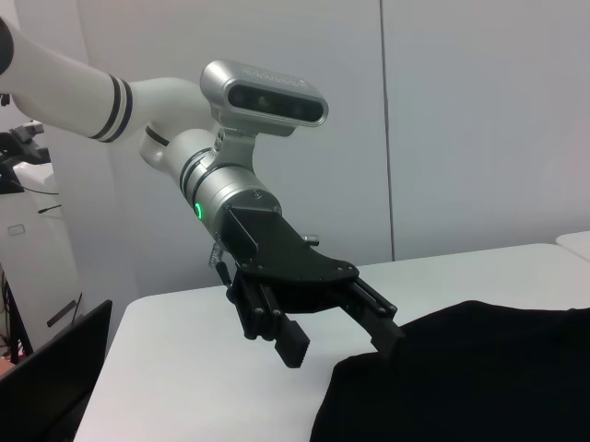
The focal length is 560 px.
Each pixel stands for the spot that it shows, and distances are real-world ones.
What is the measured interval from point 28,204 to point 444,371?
167.3 centimetres

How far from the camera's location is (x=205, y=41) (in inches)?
30.30

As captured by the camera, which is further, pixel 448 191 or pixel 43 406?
pixel 448 191

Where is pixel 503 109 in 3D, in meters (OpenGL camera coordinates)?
(0.293, 0.165, -0.814)

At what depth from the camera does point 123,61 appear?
2.544ft

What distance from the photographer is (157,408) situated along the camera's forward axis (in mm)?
511

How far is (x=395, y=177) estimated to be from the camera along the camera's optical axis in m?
0.84

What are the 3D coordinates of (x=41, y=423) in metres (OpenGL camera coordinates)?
(-0.335, -0.259, -0.727)

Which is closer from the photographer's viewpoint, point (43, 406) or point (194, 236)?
point (43, 406)

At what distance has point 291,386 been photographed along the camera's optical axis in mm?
525

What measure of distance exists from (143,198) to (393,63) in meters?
0.41

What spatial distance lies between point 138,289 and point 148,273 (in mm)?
34

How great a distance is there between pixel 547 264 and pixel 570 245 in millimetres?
78

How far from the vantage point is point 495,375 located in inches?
19.44

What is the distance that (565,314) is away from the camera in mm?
577

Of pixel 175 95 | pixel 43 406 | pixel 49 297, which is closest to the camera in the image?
pixel 175 95

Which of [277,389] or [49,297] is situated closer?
[277,389]

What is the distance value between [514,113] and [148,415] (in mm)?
638

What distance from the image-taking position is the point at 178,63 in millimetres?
779

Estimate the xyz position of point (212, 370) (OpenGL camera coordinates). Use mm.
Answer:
(-89, -149, -566)

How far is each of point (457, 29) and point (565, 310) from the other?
40.8cm

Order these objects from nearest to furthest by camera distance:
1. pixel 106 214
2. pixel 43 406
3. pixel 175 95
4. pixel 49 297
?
1. pixel 175 95
2. pixel 43 406
3. pixel 106 214
4. pixel 49 297

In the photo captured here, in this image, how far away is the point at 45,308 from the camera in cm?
193.9
